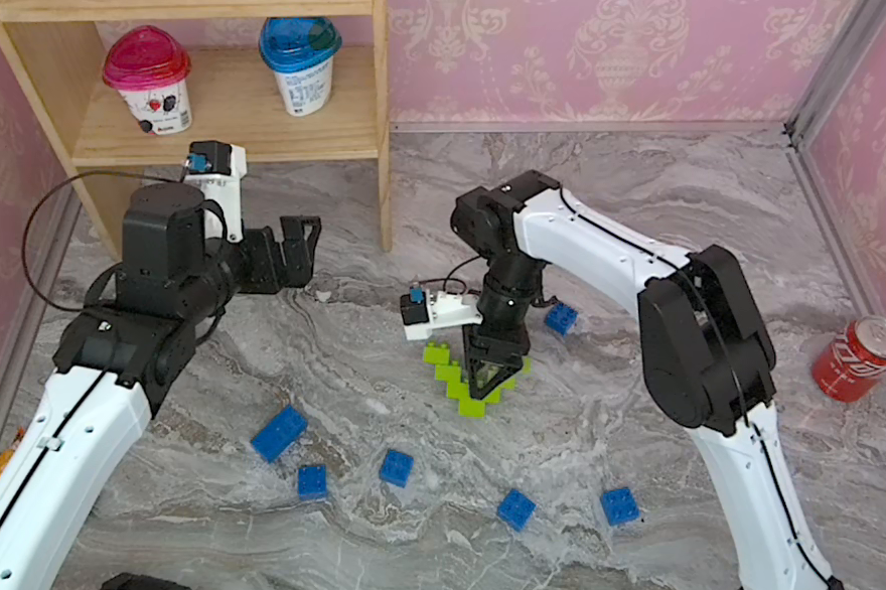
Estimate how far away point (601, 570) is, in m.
0.811
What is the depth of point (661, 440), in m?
0.900
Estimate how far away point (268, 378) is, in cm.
95.4
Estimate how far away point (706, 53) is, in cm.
115.2
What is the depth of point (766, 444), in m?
0.618
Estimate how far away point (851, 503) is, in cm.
85.1
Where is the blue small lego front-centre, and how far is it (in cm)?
(515, 507), 83.4 cm
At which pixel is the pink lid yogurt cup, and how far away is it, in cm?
(149, 64), 84.7 cm
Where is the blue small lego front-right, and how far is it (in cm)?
(621, 507), 83.5 cm
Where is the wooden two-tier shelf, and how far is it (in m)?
(51, 4), 0.740 m
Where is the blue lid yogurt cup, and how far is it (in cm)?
(303, 49), 87.8 cm
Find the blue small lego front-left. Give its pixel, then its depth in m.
(311, 480), 0.855 m
